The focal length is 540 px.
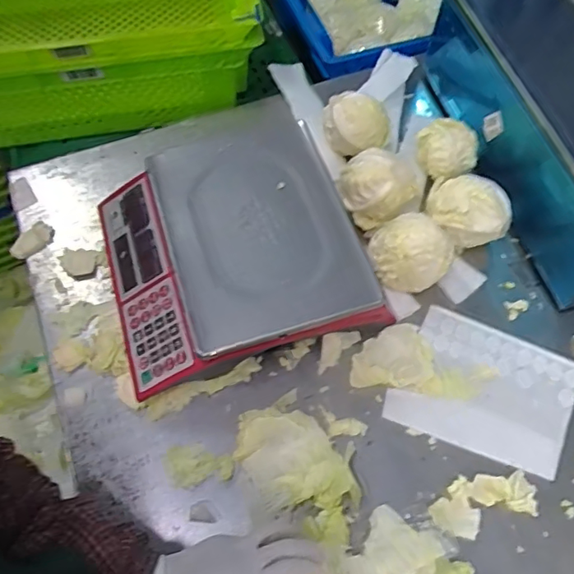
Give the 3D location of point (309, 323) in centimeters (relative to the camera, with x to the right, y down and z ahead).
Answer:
(2.5, 4.0, 58.7)

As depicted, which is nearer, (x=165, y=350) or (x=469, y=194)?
(x=165, y=350)

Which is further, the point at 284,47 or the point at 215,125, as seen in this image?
the point at 284,47

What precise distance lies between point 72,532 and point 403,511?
33.9 cm

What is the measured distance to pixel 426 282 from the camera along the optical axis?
683 millimetres

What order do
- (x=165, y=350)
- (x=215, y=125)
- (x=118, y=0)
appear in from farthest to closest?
1. (x=118, y=0)
2. (x=215, y=125)
3. (x=165, y=350)

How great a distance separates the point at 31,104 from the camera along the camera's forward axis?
2.788ft

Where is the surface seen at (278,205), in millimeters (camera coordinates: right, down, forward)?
(-11, -100, 657)

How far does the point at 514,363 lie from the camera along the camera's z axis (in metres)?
0.669

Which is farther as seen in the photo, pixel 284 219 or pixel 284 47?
pixel 284 47

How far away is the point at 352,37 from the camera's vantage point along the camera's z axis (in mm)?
1064

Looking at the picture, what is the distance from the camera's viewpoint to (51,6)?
3.321ft

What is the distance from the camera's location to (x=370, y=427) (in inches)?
24.88

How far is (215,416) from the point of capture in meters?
0.631

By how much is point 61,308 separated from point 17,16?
66.5cm

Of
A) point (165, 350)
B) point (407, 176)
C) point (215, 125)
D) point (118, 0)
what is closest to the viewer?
point (165, 350)

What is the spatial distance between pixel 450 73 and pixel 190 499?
775 millimetres

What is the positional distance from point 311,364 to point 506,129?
1.399 feet

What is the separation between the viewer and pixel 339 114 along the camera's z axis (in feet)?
2.514

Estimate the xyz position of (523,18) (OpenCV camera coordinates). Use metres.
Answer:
(0.326, -0.370, 0.743)

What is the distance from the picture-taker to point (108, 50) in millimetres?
792

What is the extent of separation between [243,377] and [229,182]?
24.0cm

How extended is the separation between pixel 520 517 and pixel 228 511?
31.6 cm
